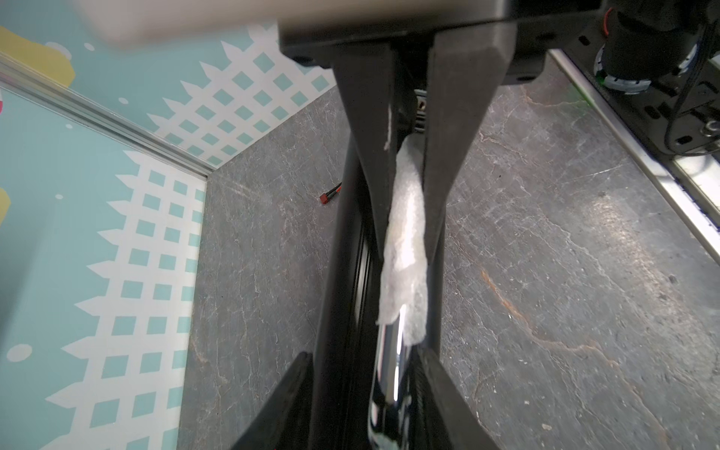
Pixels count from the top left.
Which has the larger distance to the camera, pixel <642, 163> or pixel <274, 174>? Pixel <274, 174>, it's more distant.
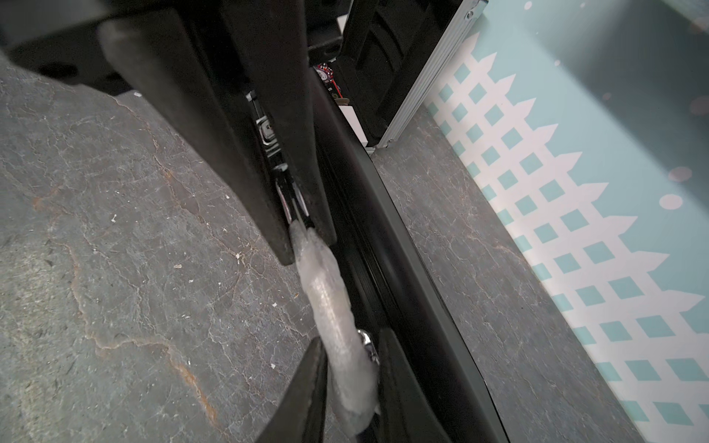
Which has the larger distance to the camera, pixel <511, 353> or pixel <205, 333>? Pixel <511, 353>, it's more distant.
